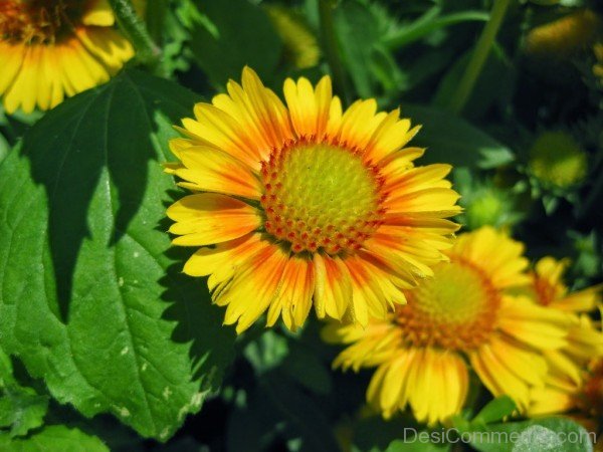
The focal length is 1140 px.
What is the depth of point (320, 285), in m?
0.253
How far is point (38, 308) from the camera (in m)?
0.262
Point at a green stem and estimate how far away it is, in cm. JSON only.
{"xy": [431, 26], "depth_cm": 33.5}
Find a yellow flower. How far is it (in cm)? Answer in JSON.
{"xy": [306, 203], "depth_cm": 26.5}
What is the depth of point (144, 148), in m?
0.266
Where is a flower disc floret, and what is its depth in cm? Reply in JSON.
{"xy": [321, 198], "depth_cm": 26.6}
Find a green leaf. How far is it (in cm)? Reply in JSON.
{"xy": [454, 140], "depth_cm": 31.4}
